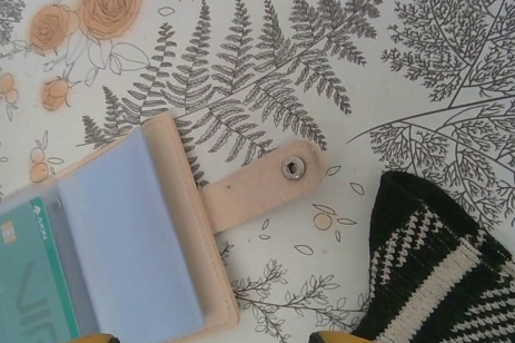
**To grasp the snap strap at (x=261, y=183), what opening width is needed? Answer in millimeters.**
22 mm

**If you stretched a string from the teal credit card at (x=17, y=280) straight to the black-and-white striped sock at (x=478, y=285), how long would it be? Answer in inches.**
8.2 in

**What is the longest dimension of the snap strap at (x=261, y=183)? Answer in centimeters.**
5.7 cm

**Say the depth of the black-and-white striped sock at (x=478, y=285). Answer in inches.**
5.9 in

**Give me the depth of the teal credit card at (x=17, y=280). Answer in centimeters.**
22.8 cm

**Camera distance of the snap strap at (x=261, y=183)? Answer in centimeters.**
19.2 cm

